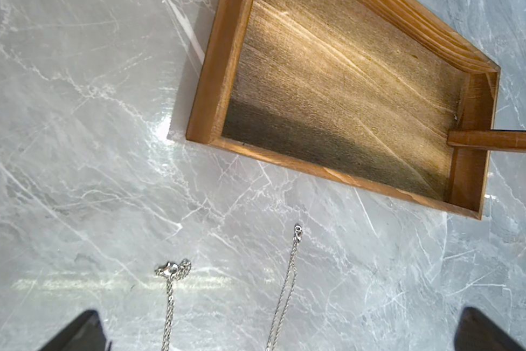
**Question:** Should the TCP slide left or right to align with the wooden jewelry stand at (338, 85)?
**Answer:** right

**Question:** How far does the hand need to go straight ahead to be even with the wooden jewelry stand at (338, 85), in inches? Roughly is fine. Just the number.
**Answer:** 8

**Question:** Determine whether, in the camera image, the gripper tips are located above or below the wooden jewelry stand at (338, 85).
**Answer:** below

